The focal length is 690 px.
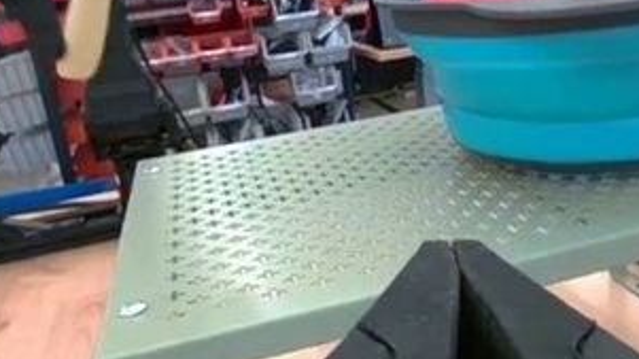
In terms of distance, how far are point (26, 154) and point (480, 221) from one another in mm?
3134

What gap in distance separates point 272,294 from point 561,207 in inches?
4.52

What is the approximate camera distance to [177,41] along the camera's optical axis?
8.829 ft

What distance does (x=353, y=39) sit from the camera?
2.79 metres

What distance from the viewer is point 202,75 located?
8.941ft

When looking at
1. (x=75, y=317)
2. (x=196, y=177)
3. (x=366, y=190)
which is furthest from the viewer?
(x=75, y=317)

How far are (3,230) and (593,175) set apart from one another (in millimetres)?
647

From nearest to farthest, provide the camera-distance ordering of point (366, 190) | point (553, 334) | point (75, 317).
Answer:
point (553, 334)
point (366, 190)
point (75, 317)

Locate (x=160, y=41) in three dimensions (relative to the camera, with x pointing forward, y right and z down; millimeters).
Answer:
(2687, -605, -532)

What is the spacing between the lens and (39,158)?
3.10 metres

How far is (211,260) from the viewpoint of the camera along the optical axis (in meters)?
0.26

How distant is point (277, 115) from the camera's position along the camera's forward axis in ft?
9.08

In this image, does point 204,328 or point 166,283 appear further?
point 166,283

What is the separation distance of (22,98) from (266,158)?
2.91m

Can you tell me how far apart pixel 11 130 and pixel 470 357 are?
129.03 inches

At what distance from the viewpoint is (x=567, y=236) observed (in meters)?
0.23

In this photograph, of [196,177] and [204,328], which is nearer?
[204,328]

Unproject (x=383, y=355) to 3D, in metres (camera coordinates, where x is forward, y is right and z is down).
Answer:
(0.068, 0.006, 0.017)

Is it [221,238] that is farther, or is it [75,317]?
[75,317]

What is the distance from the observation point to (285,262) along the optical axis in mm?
251

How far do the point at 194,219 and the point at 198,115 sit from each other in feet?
7.75

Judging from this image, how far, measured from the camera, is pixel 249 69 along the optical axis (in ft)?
8.94

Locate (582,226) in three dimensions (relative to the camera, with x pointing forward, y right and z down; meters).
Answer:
(0.238, 0.094, 0.017)
